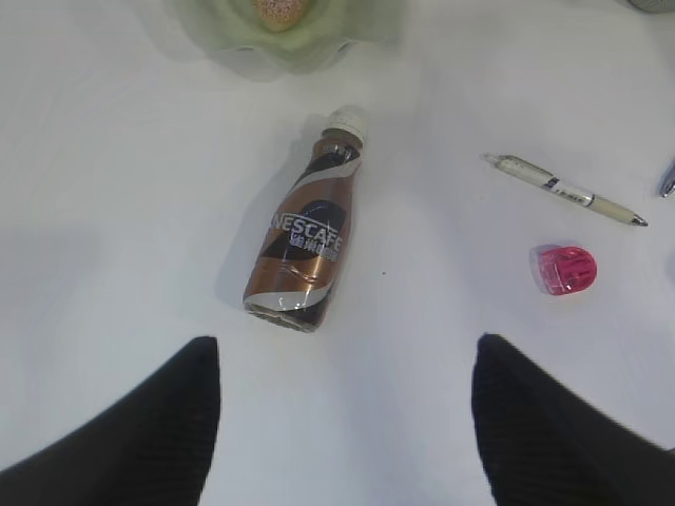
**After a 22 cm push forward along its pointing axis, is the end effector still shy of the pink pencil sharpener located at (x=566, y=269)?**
yes

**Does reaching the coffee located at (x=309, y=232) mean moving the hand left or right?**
left

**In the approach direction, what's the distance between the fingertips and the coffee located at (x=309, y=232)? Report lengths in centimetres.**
22.6 cm

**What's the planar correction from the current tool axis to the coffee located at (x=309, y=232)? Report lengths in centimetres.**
2.3 cm to the left and 5.1 cm down

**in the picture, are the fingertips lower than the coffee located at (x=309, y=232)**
yes

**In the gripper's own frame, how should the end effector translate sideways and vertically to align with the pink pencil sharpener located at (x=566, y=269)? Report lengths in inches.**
7.0 in to the right and 4.0 in down

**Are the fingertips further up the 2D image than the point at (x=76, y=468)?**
yes

